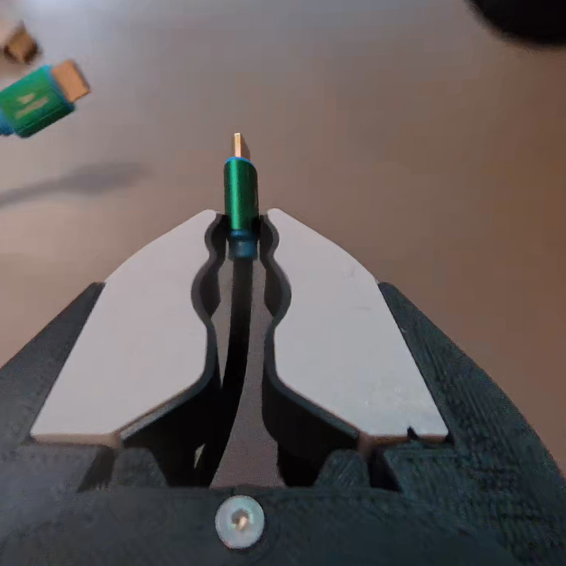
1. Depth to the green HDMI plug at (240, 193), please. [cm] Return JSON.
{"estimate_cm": 13.0}
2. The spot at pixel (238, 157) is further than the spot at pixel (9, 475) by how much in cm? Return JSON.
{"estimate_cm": 7.9}
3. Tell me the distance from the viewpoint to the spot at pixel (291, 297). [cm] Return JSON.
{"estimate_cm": 9.2}
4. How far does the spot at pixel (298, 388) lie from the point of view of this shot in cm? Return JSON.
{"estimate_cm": 7.4}
